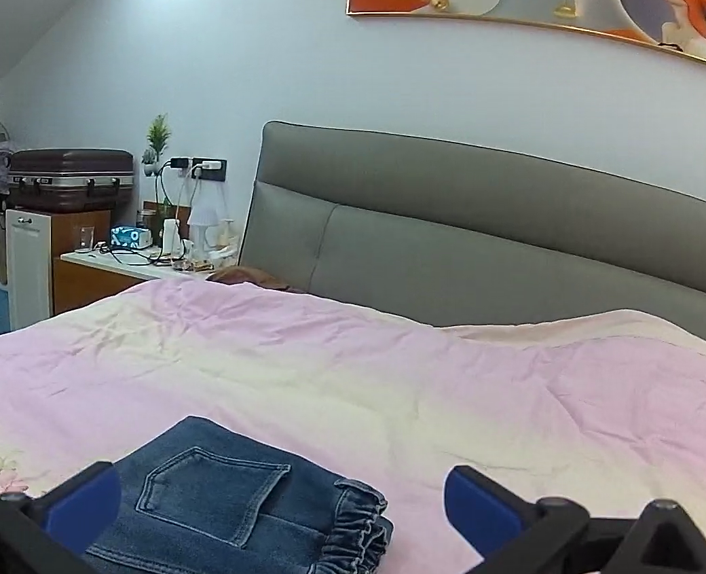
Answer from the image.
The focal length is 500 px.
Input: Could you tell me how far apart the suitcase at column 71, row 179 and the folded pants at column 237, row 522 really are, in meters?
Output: Looks like 2.111 m.
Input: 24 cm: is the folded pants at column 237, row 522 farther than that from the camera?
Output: yep
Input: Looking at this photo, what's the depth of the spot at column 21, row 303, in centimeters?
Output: Somewhere near 220.4 cm.
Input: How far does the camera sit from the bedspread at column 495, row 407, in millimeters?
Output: It's roughly 858 mm from the lens.
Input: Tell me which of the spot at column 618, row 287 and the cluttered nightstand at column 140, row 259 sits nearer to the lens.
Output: The spot at column 618, row 287, it seems.
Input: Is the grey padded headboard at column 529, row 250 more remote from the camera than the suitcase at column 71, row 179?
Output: nope
